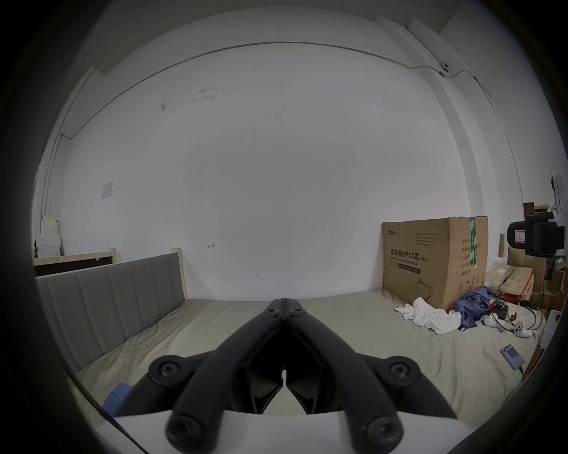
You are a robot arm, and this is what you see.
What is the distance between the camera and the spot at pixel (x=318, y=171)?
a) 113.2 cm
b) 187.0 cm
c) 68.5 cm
a
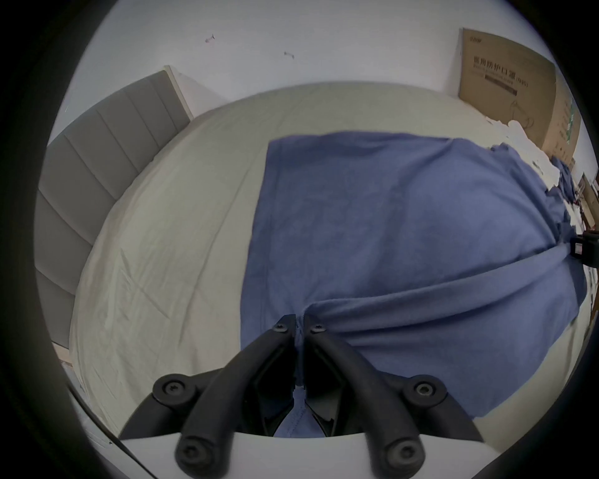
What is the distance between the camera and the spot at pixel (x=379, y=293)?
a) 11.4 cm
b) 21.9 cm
a
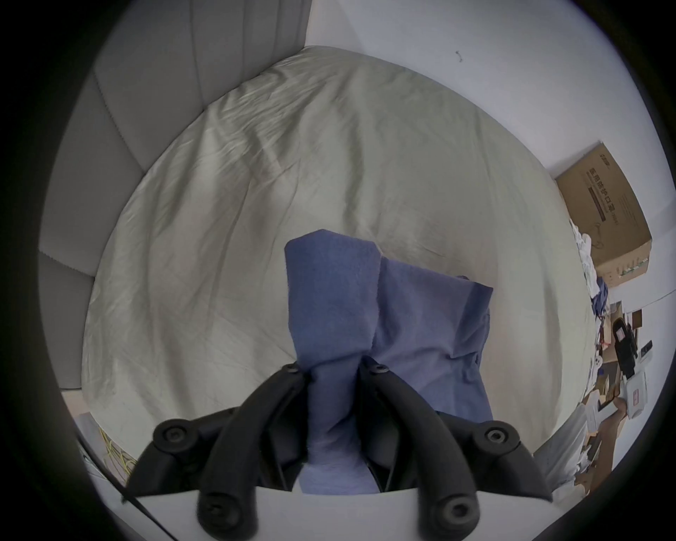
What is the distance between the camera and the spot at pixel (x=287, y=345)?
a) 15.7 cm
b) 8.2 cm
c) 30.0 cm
a
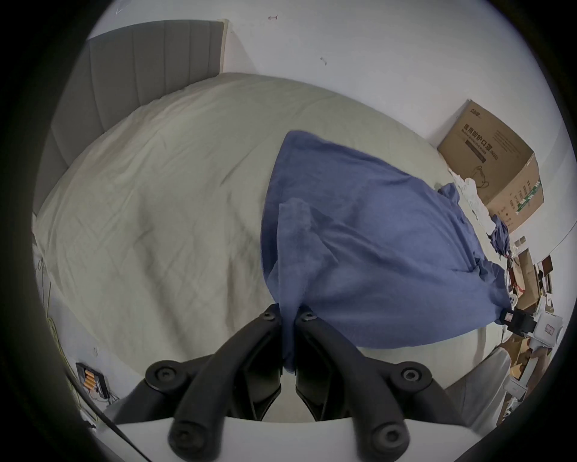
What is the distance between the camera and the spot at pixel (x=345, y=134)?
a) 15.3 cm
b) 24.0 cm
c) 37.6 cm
c
